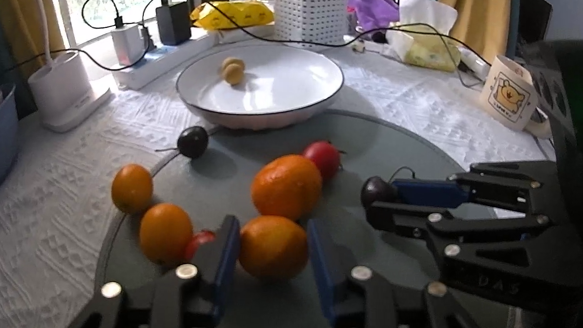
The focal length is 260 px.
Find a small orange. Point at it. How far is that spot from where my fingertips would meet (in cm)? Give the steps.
Where the fingertips would meet: pixel (271, 228), depth ≈ 13.1 cm
Small orange: pixel (274, 247), depth ≈ 11.3 cm
Ahead = object depth - fingertip depth = 11.3 - 13.1 = -1.8 cm
Right of the fingertips ≈ 0.1 cm
Down from the fingertips ≈ 0.5 cm
Total distance = sqrt(ahead^2 + right^2 + down^2) = sqrt((-1.8)^2 + 0.1^2 + 0.5^2) = 1.9 cm
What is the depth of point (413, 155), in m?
0.21
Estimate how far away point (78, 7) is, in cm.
107.8
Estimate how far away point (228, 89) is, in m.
0.28
